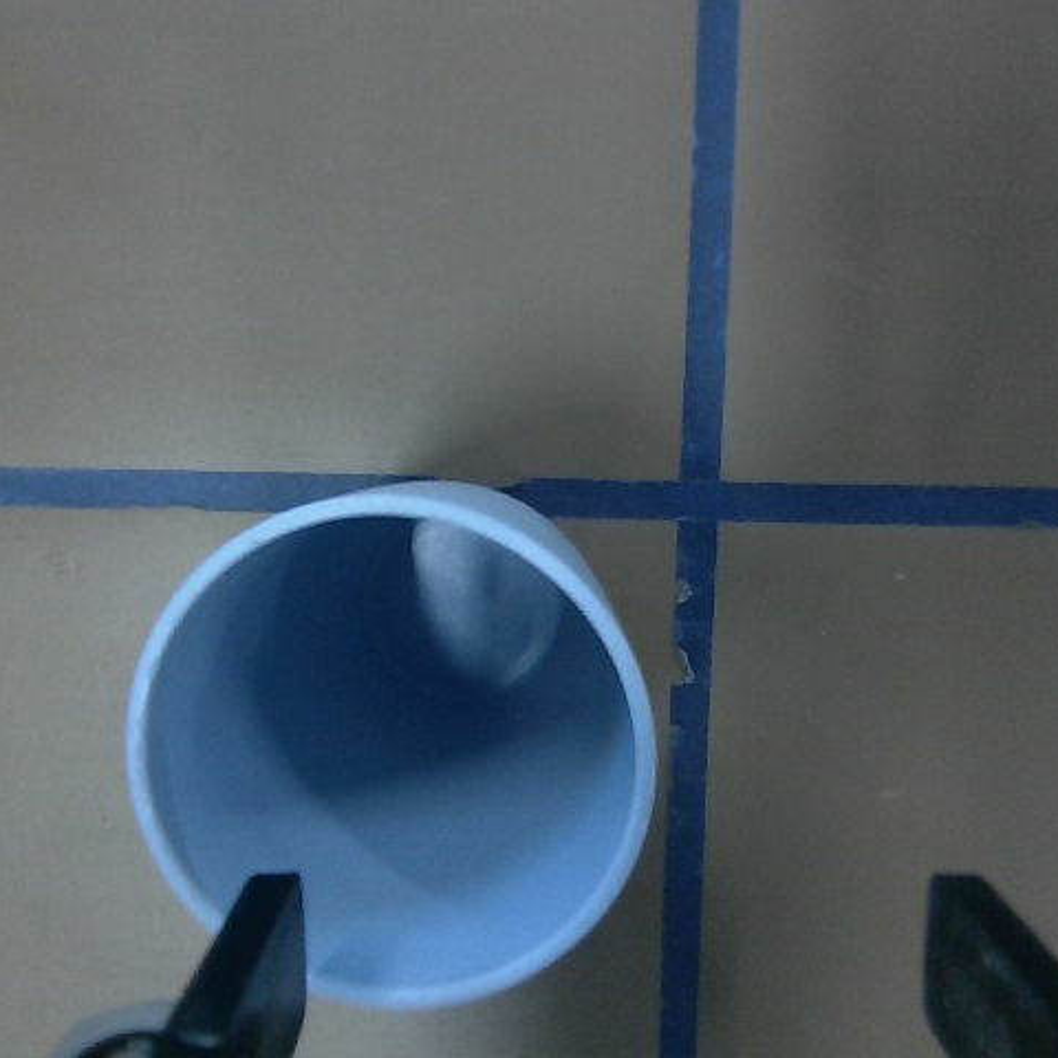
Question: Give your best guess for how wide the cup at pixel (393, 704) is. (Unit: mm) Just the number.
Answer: 78

